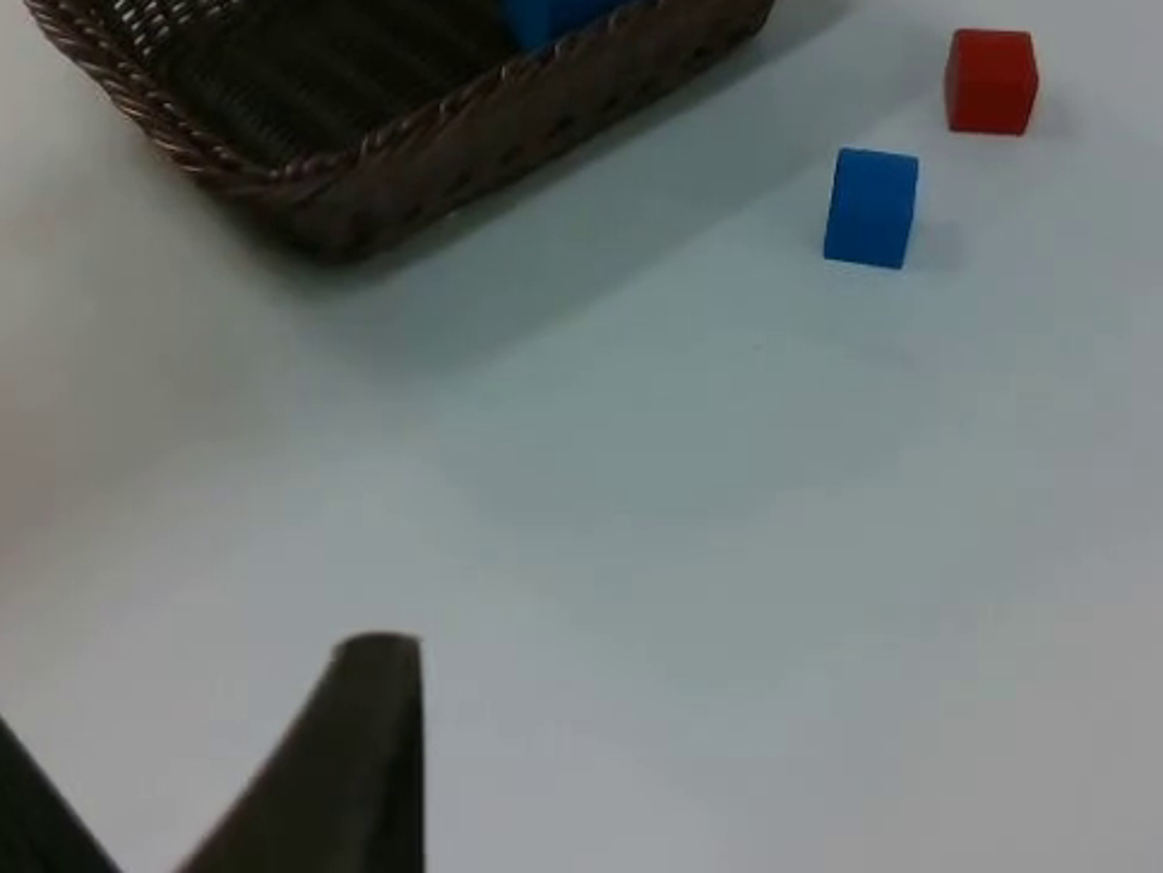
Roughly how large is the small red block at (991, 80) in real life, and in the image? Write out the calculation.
Actual size ≈ 3.9 cm
Edges: (989, 133), (993, 32)
Size in pixels = √((993 - 989)² + (133 - 32)²) = 101 px
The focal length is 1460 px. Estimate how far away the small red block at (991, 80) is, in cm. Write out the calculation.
Distance from the camera = focal length × actual size / size in pixels = 1460 × 3.9 / 101 = 56.4 cm
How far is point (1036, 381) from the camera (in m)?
0.496
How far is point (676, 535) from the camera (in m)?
0.458
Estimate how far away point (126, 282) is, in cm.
53.8
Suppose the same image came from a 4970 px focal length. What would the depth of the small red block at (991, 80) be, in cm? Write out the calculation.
Distance from the camera = focal length × actual size / size in pixels = 4970 × 3.9 / 101 = 191.9 cm
